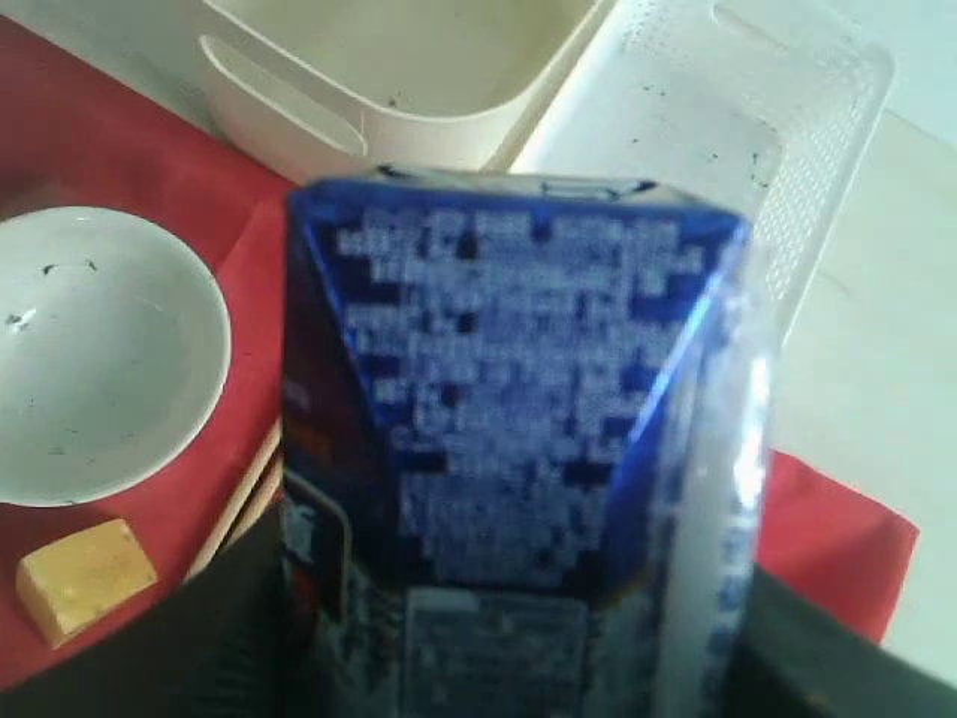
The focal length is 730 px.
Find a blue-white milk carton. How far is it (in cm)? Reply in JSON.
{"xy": [509, 361], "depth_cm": 6.5}
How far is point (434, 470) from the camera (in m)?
0.067
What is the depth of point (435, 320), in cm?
6.5
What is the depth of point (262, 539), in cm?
9.5
